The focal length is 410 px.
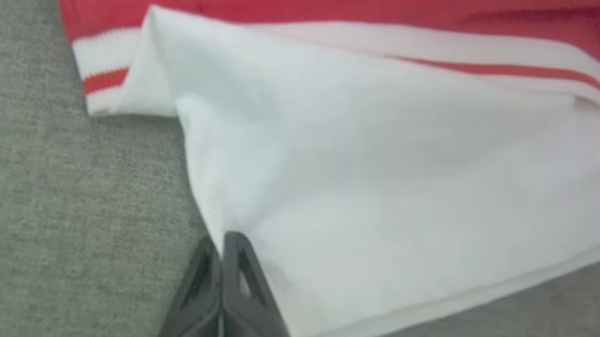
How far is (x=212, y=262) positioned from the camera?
89 millimetres

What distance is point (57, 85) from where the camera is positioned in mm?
101

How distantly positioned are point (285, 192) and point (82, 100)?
0.191 feet

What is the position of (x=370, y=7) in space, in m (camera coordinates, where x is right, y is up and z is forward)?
(0.020, 0.047, 0.136)

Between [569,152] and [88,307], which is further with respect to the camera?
[569,152]

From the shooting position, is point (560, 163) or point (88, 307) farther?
point (560, 163)

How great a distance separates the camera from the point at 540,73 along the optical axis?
143 millimetres

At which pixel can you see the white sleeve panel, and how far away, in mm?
[400,192], 119 mm

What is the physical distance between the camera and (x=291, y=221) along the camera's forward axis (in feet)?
0.342

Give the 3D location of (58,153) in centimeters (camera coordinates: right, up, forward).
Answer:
(-5.9, 0.4, 9.2)

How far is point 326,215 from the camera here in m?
0.108

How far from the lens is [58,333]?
2.98 inches

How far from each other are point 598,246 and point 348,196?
8.4 cm

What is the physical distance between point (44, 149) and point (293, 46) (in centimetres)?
6.7

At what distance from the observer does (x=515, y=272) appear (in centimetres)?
12.3

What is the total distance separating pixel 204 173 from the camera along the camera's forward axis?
101 mm

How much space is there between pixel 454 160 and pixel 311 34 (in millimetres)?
54
